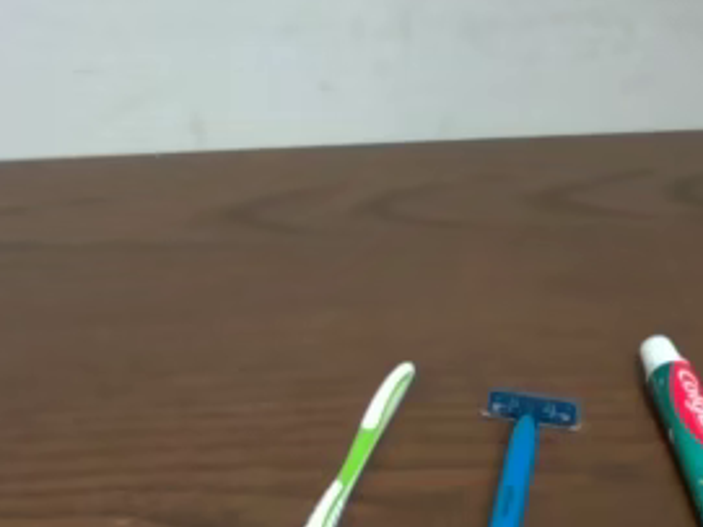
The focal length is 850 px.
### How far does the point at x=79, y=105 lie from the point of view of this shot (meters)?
0.601 m

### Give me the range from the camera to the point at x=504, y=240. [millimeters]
497 mm

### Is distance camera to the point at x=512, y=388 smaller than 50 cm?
yes

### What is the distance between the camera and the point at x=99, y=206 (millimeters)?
556 mm

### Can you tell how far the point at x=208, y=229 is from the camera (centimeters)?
52.3 cm

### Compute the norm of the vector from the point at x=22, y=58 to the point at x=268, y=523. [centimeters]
38.8 cm

